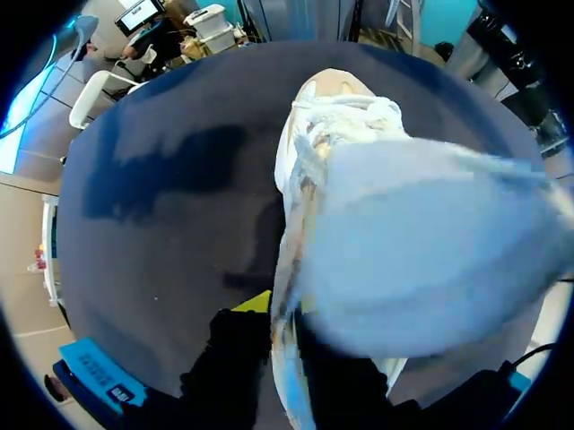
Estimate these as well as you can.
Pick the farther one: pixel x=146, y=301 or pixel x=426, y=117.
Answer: pixel x=146, y=301
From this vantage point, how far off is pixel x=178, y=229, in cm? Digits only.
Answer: 19.4
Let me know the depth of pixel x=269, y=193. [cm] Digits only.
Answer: 18.2
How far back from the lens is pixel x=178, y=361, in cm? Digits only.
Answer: 18.1
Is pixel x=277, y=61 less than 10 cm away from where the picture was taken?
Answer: No.
